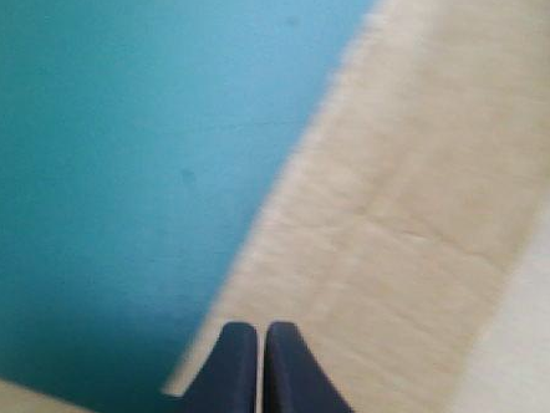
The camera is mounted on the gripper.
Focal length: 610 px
The camera sees the box @ (441, 184) at a depth of 26.7 cm.
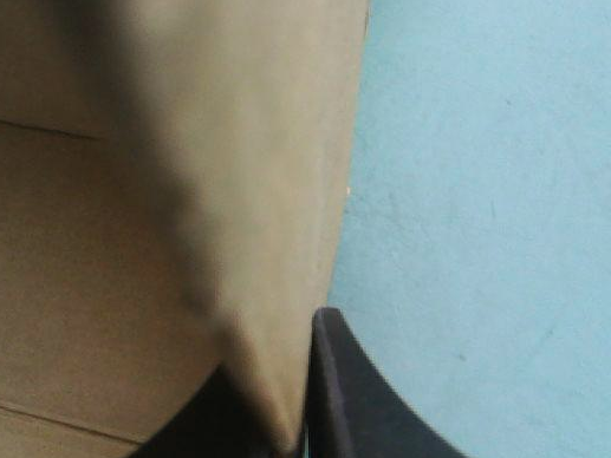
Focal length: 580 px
The camera sees the spot at pixel (550, 213) at a depth of 25.4 cm.
